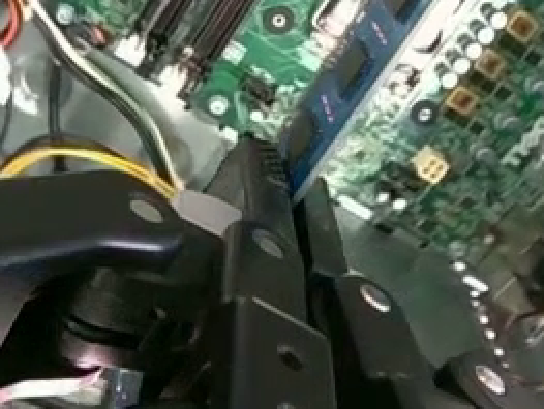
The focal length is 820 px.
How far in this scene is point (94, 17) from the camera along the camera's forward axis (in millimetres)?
327

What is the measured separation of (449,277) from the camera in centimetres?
39.4

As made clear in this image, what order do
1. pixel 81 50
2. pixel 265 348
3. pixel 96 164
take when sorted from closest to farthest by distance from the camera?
pixel 265 348 → pixel 81 50 → pixel 96 164

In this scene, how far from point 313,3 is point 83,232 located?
244 mm

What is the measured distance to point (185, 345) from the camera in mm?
114

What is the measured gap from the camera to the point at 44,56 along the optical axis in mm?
342

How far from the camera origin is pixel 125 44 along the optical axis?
33.3cm

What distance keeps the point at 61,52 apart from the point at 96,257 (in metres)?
0.239

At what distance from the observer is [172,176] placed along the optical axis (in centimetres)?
35.1

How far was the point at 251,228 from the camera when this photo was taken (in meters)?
0.128

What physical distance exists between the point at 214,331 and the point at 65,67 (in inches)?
10.03

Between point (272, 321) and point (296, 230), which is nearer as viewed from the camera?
point (272, 321)

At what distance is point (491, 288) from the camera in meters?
0.381

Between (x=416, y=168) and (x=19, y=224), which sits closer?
(x=19, y=224)

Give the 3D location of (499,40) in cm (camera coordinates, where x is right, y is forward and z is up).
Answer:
(9.1, 34.2, 6.6)

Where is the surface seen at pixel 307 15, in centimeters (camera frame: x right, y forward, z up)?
(1.3, 33.3, 7.5)

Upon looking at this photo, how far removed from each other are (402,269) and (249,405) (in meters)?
0.302

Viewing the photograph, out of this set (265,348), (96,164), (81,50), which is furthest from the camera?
(96,164)

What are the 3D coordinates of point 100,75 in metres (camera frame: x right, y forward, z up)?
(-0.071, 0.336, 0.053)

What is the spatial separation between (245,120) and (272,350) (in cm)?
26.3

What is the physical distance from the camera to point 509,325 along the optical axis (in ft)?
1.198

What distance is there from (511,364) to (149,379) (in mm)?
273

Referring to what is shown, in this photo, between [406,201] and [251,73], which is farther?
[406,201]
